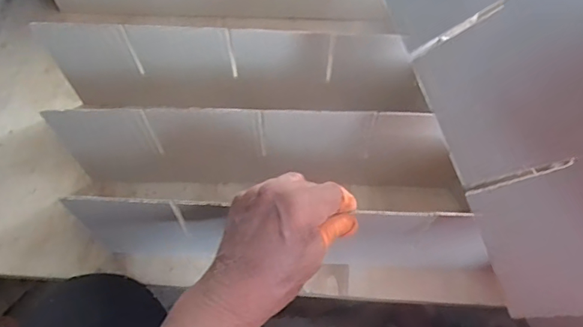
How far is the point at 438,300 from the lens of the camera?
452 millimetres

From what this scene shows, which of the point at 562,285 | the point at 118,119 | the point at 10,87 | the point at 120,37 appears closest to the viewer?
the point at 562,285

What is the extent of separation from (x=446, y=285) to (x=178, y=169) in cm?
29.1

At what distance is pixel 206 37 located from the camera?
45.3cm

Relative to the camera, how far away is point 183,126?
1.374 feet

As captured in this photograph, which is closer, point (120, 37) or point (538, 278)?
point (538, 278)

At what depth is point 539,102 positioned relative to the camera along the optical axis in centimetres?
27.6

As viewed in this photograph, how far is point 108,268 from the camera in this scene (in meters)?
0.47

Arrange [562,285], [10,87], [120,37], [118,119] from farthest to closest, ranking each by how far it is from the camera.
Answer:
[10,87]
[120,37]
[118,119]
[562,285]

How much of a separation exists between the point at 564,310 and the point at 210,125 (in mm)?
296

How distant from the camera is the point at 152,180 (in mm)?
504

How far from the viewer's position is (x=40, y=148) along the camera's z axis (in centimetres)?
53.0

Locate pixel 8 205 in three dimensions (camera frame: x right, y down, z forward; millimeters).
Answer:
(-294, 43, 493)

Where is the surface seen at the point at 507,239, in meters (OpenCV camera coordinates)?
(0.139, 0.049, 0.305)

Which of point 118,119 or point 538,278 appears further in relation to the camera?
point 118,119

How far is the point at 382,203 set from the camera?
49.7 cm

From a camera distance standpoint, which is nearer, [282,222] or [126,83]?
[282,222]

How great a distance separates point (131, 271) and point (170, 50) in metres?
0.22

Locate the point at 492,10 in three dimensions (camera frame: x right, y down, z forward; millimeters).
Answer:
(119, -90, 280)

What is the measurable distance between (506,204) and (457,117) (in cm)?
6.4

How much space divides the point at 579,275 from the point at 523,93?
0.11 meters

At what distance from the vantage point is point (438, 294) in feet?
1.49

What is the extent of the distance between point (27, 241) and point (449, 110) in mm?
421
